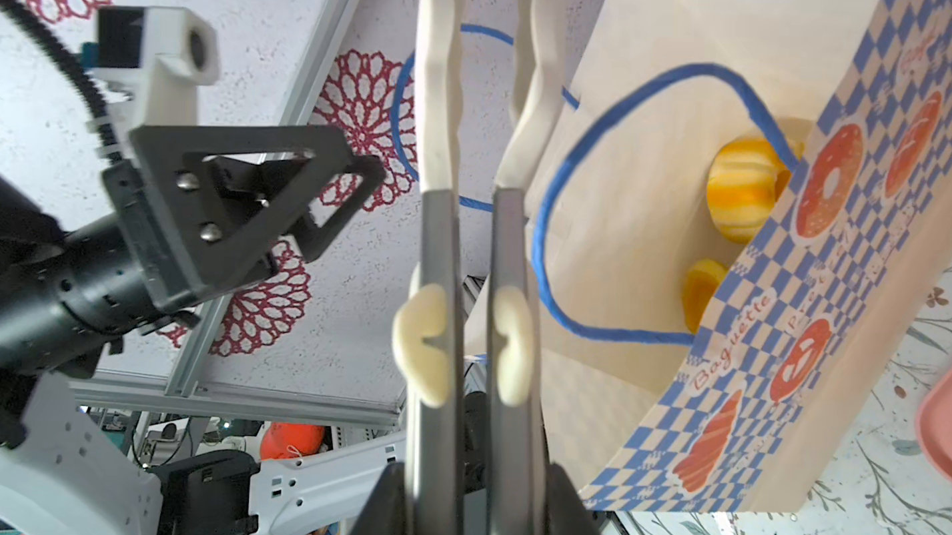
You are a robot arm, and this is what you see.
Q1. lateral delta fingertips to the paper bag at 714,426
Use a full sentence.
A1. The side-to-side move that centers the gripper on the paper bag at 714,426 is 11.9 centimeters to the right.

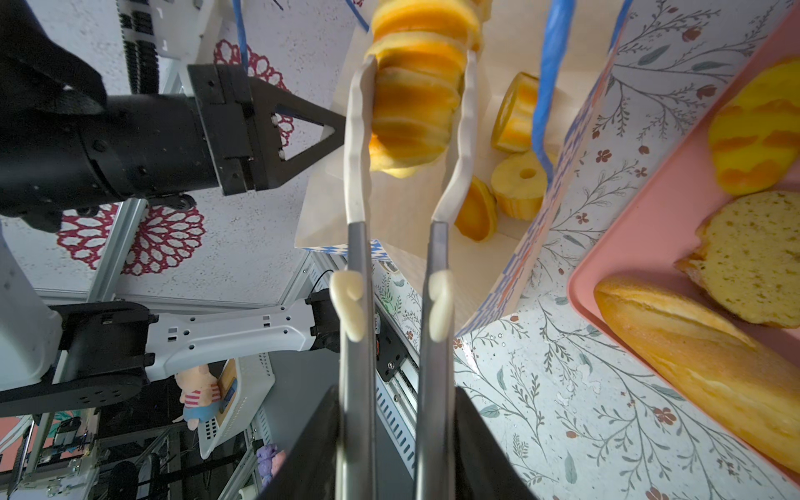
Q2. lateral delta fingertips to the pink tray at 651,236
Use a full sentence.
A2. The side-to-side move that centers the gripper on the pink tray at 651,236 is 28.6 centimeters to the right.

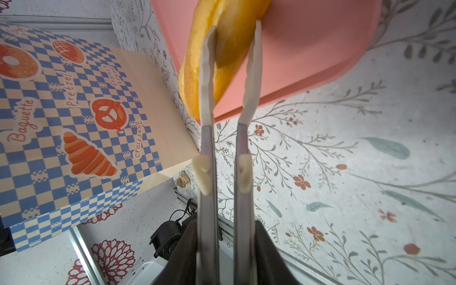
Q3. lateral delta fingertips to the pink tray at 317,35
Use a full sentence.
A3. The side-to-side move that centers the gripper on the pink tray at 317,35 is 7.0 centimeters to the right.

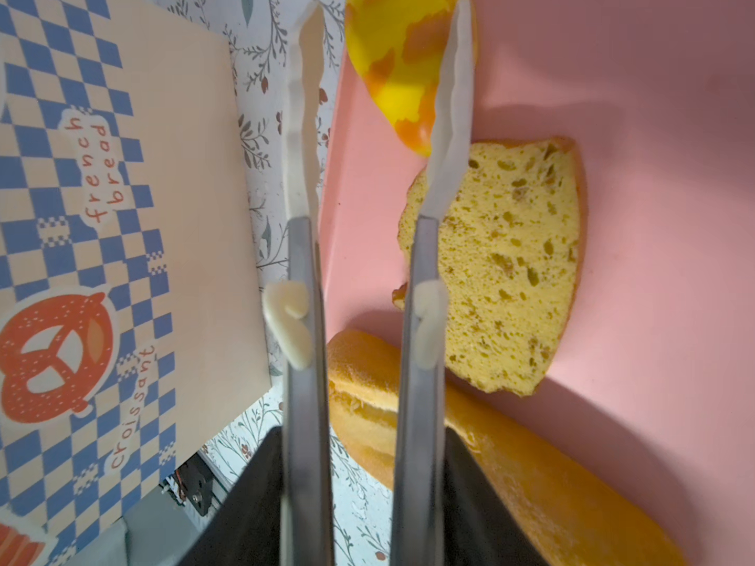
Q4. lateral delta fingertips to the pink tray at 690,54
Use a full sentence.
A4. The side-to-side move that centers the gripper on the pink tray at 690,54 is 12.0 centimeters to the right.

